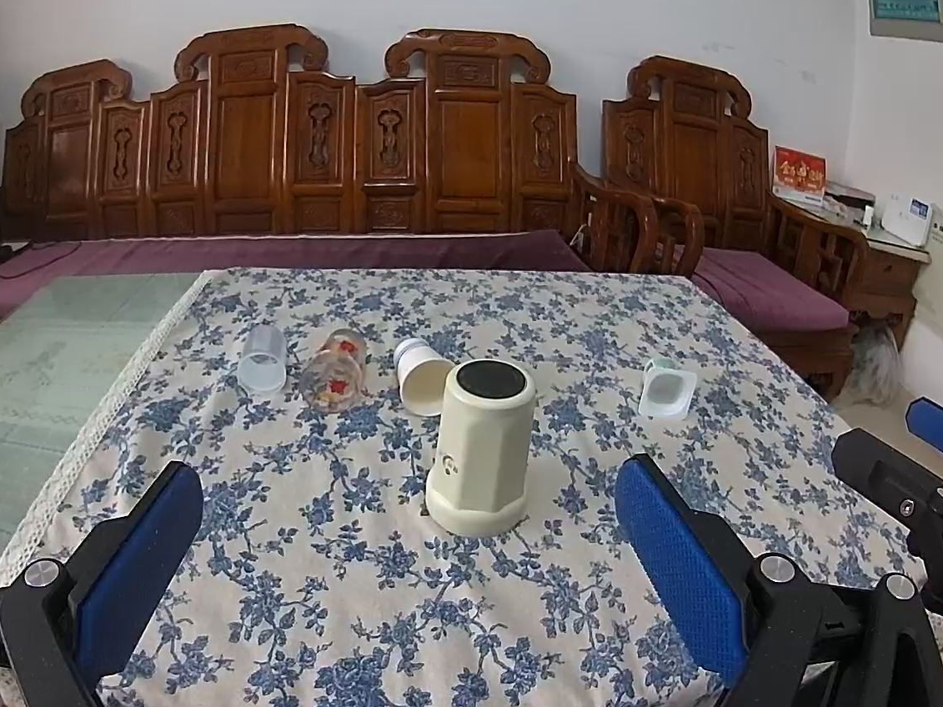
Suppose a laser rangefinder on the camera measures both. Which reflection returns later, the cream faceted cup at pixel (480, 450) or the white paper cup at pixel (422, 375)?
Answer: the white paper cup
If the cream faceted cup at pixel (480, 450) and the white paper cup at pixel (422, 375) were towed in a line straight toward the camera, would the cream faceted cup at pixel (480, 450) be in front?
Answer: yes
